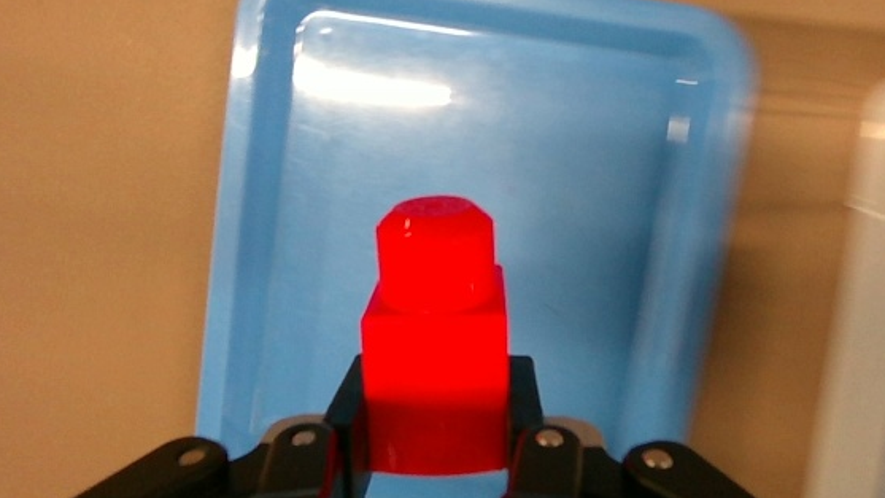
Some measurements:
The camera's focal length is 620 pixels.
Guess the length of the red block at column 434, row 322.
Physically, the red block at column 434, row 322 is about 6.1 centimetres in length.
